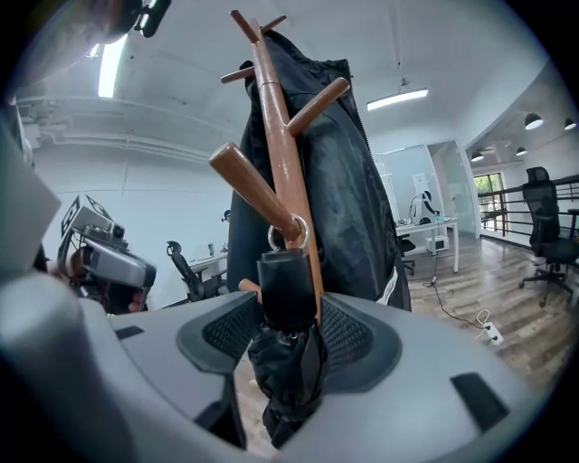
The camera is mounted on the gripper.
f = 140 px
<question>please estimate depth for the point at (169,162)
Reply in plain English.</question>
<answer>Roughly 1.97 meters from the viewpoint.</answer>
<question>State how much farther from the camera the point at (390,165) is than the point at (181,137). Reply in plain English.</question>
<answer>Roughly 0.75 meters farther from the camera.</answer>
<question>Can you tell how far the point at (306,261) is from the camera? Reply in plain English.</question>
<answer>Roughly 0.09 meters from the viewpoint.</answer>
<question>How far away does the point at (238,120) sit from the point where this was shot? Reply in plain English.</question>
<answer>The camera is 2.55 meters from the point at (238,120).</answer>
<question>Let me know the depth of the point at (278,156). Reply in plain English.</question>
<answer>About 0.13 meters from the camera.</answer>
